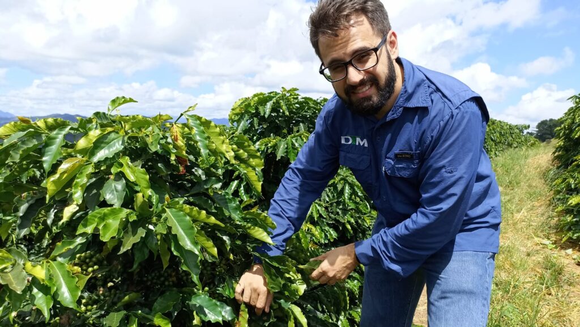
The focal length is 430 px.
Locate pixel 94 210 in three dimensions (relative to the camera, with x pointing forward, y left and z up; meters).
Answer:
(1.72, 0.78, -0.19)

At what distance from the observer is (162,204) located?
169 cm

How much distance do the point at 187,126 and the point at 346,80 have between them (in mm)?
789

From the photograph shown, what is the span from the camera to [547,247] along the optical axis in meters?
6.03

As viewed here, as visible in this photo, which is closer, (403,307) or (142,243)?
(142,243)

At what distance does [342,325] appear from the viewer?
9.91 ft

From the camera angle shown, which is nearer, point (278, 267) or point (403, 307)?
point (278, 267)

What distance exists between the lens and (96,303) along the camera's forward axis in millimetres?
1889

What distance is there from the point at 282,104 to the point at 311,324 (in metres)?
2.04

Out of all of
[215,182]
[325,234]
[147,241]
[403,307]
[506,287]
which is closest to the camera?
[147,241]

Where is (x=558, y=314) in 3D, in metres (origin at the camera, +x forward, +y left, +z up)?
(4.00, -2.50, -1.40)

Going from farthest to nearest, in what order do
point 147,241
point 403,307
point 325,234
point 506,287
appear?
point 506,287 > point 325,234 > point 403,307 > point 147,241

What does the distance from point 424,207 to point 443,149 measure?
0.29m

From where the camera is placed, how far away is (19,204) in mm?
1819

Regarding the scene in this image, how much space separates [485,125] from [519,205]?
6.63 metres

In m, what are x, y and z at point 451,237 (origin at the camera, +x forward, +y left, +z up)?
(2.07, -0.78, -0.36)

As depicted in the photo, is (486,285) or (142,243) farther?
(486,285)

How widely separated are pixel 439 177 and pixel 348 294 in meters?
2.05

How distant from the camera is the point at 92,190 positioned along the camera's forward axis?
1.75 metres

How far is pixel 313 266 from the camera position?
2.21 metres

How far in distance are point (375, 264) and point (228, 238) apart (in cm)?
101

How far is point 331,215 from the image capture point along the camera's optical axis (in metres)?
3.86

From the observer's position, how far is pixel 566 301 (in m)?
4.31
